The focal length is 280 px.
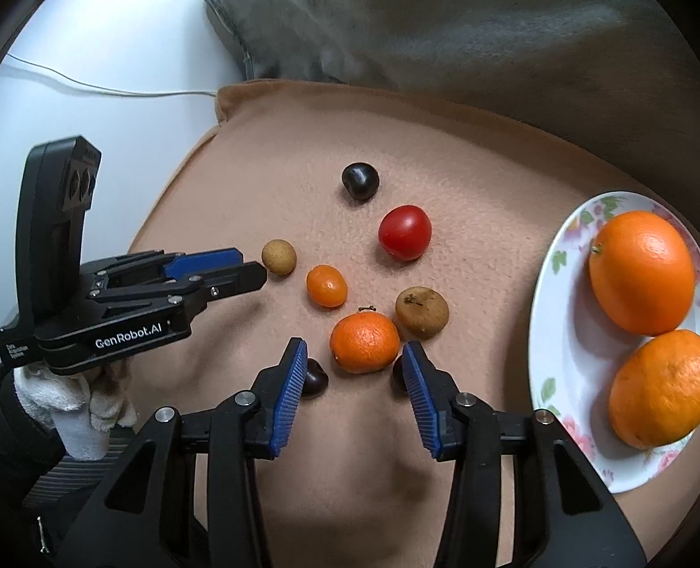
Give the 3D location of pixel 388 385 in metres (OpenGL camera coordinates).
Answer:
(0.022, -0.059, -0.153)

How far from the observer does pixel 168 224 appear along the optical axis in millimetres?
281

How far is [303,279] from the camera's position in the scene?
194 millimetres

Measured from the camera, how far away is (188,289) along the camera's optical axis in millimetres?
121

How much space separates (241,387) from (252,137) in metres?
0.263

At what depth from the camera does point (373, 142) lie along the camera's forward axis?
0.208m

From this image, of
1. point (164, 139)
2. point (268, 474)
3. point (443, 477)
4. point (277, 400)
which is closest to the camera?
point (277, 400)

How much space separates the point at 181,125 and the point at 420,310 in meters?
0.365

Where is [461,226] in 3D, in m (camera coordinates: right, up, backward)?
(0.072, 0.037, -0.164)

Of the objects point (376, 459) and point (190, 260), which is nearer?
point (376, 459)

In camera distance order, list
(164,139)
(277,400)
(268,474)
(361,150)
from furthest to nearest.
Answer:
(164,139) > (361,150) > (268,474) > (277,400)

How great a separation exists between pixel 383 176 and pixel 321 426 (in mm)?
181

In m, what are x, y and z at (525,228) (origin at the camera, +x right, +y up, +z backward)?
(0.112, 0.035, -0.148)

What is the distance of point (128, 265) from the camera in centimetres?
14.2

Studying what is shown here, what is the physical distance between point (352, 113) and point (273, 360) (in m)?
0.228

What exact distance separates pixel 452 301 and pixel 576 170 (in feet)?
0.470

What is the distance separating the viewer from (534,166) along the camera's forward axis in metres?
0.153

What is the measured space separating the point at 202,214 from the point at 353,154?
6.74 inches

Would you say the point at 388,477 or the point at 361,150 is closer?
the point at 388,477

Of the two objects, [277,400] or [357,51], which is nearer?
[277,400]

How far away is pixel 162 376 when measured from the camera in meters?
0.216

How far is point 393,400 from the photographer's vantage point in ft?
0.488

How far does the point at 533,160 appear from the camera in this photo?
0.154 metres
